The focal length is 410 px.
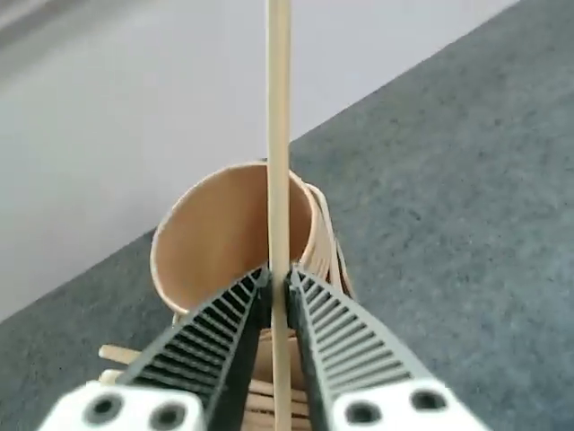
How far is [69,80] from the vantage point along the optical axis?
1.242ft

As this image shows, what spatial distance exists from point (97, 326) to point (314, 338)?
36.7 cm

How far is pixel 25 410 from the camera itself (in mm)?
360

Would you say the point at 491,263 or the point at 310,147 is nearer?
the point at 491,263

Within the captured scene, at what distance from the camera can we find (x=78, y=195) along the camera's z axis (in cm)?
45.0

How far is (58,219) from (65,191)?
0.120 ft

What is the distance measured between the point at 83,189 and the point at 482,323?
406 mm

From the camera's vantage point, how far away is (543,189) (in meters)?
0.36

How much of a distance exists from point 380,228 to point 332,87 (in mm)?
230

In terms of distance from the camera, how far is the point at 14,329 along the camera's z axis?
0.42 meters

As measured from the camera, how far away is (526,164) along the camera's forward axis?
382 millimetres

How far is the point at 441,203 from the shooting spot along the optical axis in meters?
0.37

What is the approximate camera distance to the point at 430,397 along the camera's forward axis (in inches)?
2.95

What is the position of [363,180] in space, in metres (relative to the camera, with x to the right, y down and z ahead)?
(0.085, -0.029, 0.408)

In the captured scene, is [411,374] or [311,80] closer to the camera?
[411,374]

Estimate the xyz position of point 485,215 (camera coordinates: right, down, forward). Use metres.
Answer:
(0.181, 0.004, 0.358)

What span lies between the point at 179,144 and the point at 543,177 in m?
0.37

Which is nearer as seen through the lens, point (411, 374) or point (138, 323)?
point (411, 374)

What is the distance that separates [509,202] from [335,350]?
0.33m

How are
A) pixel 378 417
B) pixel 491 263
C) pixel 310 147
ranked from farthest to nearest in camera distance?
pixel 310 147 > pixel 491 263 > pixel 378 417

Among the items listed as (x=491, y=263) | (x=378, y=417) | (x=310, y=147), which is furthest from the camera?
(x=310, y=147)

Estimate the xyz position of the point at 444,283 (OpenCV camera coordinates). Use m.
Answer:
(0.132, 0.058, 0.326)

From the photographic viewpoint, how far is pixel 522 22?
20.40 inches
